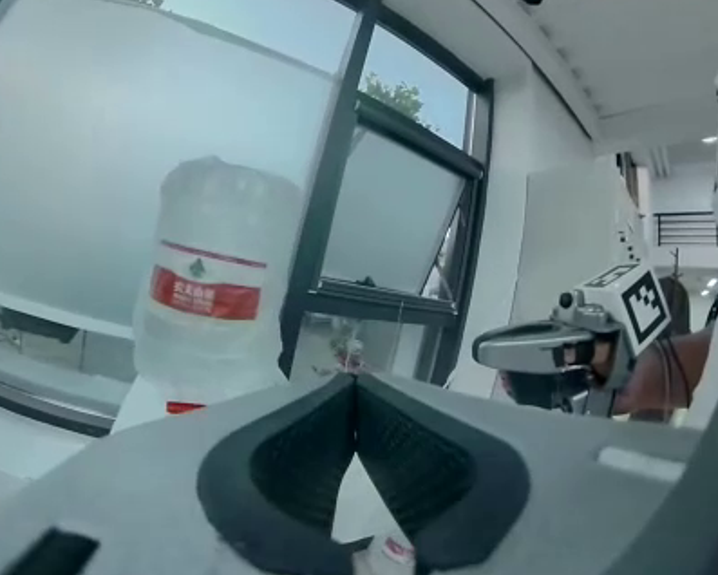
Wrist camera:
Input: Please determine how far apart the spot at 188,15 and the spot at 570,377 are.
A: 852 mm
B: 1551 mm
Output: B: 1551 mm
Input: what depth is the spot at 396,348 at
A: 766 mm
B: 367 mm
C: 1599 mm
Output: C: 1599 mm
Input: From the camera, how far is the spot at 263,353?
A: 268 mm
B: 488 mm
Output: B: 488 mm
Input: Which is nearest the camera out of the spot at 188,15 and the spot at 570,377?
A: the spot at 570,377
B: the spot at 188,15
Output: A: the spot at 570,377
